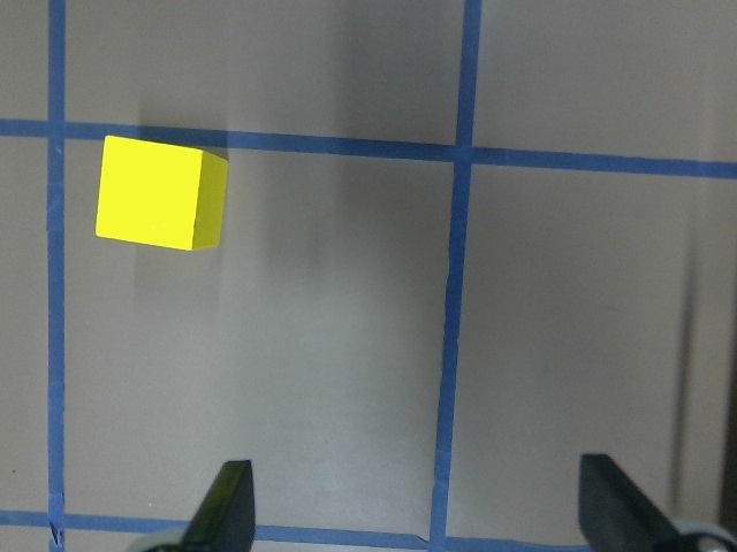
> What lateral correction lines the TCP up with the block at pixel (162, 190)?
left 11.8 cm
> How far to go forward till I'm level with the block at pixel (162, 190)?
11.6 cm
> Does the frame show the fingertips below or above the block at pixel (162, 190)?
below
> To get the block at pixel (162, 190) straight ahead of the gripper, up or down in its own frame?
up
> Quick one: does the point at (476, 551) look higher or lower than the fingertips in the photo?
lower
